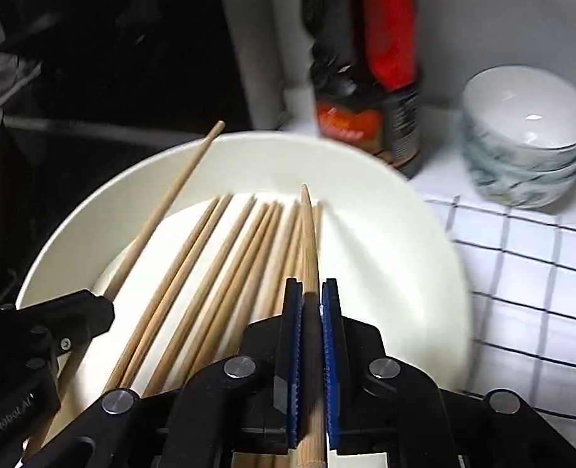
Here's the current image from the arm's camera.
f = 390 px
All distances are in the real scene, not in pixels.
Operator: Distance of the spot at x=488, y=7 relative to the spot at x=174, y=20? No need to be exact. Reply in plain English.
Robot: The Euclidean distance from the spot at x=174, y=20 to the spot at x=488, y=7 measures 30 cm.
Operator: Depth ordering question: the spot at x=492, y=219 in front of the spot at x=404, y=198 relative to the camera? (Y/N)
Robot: N
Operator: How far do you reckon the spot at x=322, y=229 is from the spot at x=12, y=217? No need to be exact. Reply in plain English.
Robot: distance from the spot at x=322, y=229 to the spot at x=12, y=217 is roughly 27 cm
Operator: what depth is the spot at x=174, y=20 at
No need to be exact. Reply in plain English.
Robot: The spot at x=174, y=20 is at a depth of 32 cm.
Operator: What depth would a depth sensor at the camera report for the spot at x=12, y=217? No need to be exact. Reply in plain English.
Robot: From the viewpoint of this photo, the spot at x=12, y=217 is 28 cm away.
